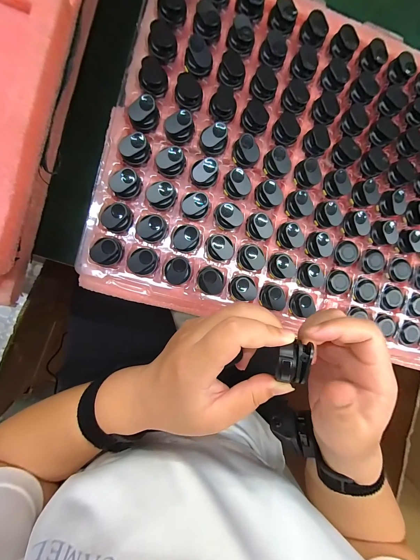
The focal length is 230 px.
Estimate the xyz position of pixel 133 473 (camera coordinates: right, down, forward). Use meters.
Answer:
(-0.064, 0.162, 0.194)

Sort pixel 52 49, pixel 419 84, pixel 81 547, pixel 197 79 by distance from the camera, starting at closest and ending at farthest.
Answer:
pixel 81 547 < pixel 52 49 < pixel 197 79 < pixel 419 84

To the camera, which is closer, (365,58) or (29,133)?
(29,133)

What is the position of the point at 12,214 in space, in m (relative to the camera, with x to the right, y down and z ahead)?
(-0.148, -0.049, 0.174)

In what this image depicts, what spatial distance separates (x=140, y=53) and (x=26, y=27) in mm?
103

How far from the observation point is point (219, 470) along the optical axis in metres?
0.22

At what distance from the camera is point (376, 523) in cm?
25.0

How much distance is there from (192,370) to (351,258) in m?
0.24

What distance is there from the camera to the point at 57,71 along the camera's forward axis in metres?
0.18

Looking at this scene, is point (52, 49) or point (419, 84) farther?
point (419, 84)

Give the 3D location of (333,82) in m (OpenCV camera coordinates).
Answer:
(0.137, -0.218, 0.257)

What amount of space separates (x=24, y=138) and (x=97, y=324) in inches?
16.47

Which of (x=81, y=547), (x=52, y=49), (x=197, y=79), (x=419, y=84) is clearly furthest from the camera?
(x=419, y=84)

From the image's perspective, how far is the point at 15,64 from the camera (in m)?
0.17

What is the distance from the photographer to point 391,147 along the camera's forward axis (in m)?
0.28

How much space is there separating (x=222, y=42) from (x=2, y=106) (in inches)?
8.91

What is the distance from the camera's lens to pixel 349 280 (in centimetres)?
28.0

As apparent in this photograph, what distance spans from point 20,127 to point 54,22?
80mm

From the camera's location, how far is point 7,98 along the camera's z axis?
0.545 feet

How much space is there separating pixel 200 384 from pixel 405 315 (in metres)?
0.29

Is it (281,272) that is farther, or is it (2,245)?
(281,272)

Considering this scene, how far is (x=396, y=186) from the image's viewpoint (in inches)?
11.08

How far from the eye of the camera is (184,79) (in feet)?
0.78
